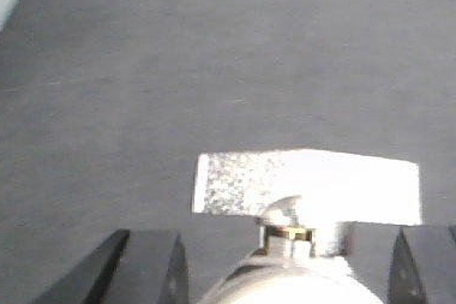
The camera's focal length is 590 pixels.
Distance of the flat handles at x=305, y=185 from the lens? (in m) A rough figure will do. around 0.12 m
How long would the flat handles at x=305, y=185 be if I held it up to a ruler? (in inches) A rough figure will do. around 2 in
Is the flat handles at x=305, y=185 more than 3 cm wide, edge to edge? nope
